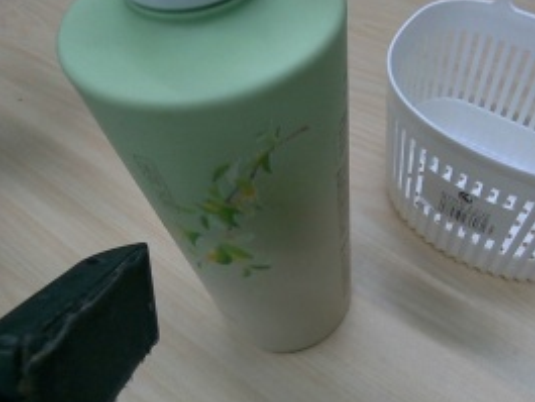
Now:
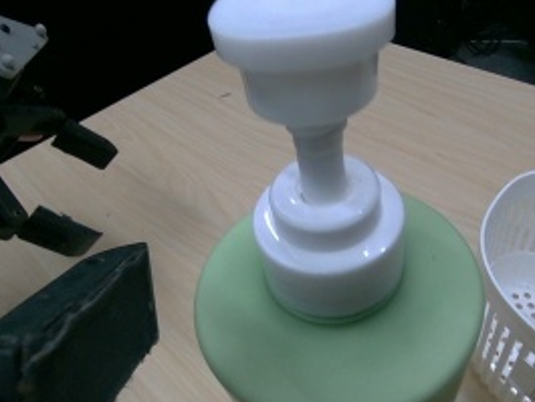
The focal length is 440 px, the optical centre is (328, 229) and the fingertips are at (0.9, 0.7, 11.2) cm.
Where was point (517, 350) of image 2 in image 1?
[423, 158]
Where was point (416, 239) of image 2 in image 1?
out of view
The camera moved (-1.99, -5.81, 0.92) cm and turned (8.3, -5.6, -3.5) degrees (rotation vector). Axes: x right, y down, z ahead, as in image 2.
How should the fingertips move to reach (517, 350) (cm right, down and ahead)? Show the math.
Match in image 1: (423, 158)
Lens distortion: small
Corrected for the turn = (423, 158) rotated by (-8.3, 5.6, 3.5) degrees = (470, 229)
Shift in y = 229 − 350 = -121 px
Pixels from centre = 229 − 229 = 0 px
Depth = (focal length × move down − pixels from centre × move ahead) / shift = (440 × (-5.81) − 0 × 0.92) / (-121) = (-2556.4 − 0) / (-121) = -2556.4 / (-121) = 21.1 cm
Right of the camera = (x − centre x) × depth / focal length = (517 − 328) × 21.1 / 440 = 9.1 cm
Down from the camera = (y − centre y) × depth / focal length = (350 − 229) × 21.1 / 440 = 5.8 cm
From the fingertips = (right, down, depth) − fingertips = (9.1, 5.8, 21.1) − (0.9, 0.7, 11.2) = (8.2, 5.1, 9.9) cm
Between the fingers? no
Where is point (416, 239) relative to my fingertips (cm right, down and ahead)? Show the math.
Match in image 1: out of view, so can't triangulate
Depth by eye ≈ 11.9 cm
Right of the camera = (x − centre x) × depth / focal length = (416 − 328) × 11.9 / 440 = 2.4 cm
Down from the camera = (y − centre y) × depth / focal length = (239 − 229) × 11.9 / 440 = 0.3 cm
From the fingertips = (right, down, depth) − fingertips = (2.4, 0.3, 11.9) − (0.9, 0.7, 11.2) = (1.5, -0.4, 0.7) cm
Between the fingers? maybe
